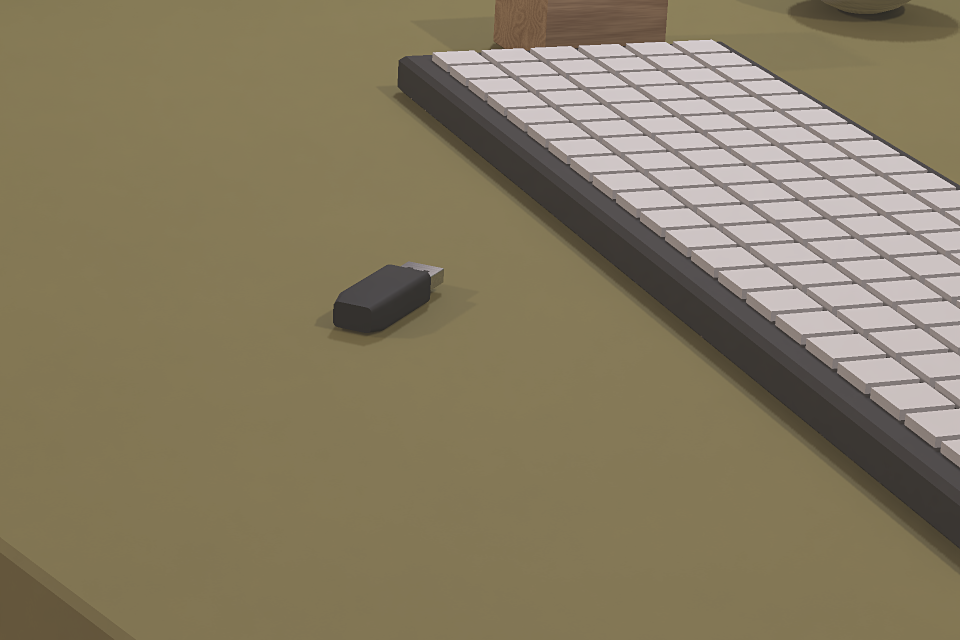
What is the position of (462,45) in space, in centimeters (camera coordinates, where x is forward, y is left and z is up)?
(115.9, 0.7, 10.6)

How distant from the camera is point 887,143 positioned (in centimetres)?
100.9

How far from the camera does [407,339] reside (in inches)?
33.32

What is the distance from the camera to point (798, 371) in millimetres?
801

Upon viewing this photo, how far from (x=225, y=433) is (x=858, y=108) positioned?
1.319 ft

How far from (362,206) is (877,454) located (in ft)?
0.833

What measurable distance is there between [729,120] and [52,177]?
229 millimetres

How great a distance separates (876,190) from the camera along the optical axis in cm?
94.7

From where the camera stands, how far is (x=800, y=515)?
74.2 centimetres

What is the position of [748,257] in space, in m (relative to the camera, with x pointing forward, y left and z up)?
(0.877, -0.079, 0.018)

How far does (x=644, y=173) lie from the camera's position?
0.957 meters

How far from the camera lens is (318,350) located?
0.834 meters

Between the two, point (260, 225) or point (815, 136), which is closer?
point (260, 225)

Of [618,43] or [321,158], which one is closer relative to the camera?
[321,158]

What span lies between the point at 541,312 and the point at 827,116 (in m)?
0.195

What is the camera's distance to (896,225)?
91.4 cm

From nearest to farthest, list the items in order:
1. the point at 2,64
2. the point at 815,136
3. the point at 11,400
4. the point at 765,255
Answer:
the point at 11,400
the point at 765,255
the point at 815,136
the point at 2,64
